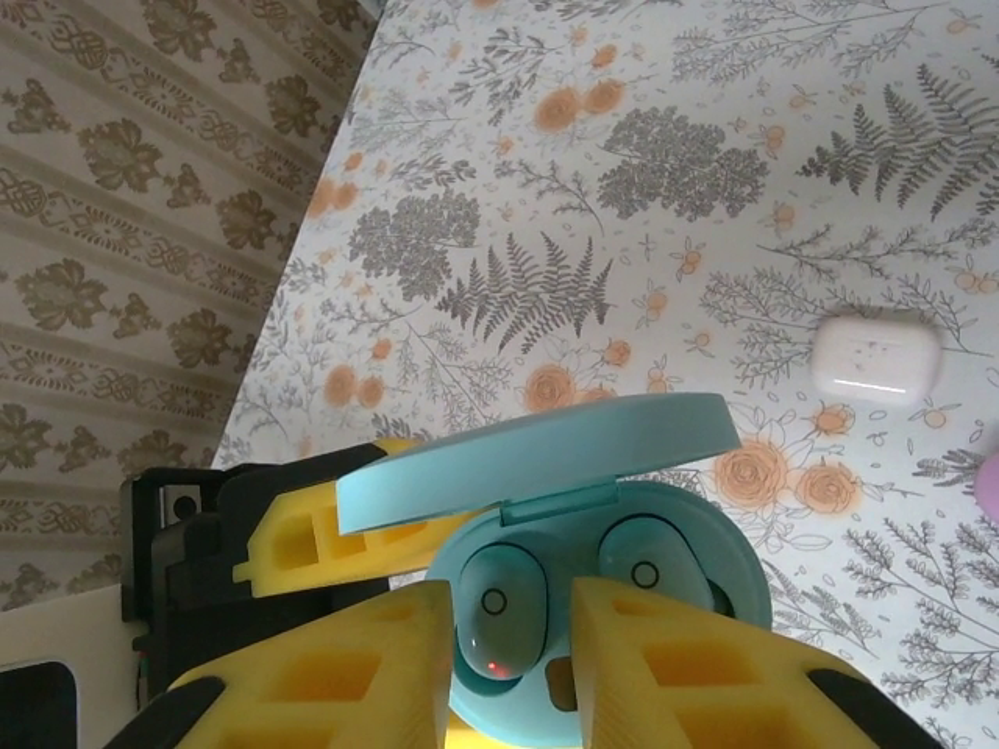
<question>Is the white rounded-square case seen at (874,356) still farther away than 10 centimetres along the line the tool tip is pointing? Answer yes or no.</question>
<answer>Yes.</answer>
<question>Q: in the gripper frame, how should the end effector translate to align with the open teal charging case seen at (737,576) (centimetres)?</question>
<answer>It needs 3.6 centimetres right and 0.2 centimetres up.</answer>
<question>side-to-side offset of the white rounded-square case seen at (874,356) from fingertips
(Unit: centimetres)</question>
<answer>Roughly 19.7 centimetres right for the white rounded-square case seen at (874,356).</answer>
